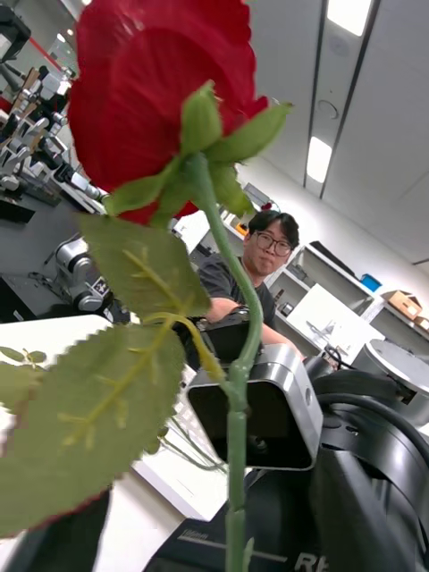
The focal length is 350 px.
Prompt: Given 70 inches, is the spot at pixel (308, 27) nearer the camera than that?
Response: No.

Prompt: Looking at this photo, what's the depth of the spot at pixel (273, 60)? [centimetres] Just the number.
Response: 330.3

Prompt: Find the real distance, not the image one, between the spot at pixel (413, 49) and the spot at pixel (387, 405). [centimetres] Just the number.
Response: 289.6

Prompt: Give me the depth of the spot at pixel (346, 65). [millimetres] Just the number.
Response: 2763

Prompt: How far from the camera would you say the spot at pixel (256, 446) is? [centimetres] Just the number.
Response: 13.1

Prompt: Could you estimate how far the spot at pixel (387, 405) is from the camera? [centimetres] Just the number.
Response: 22.6

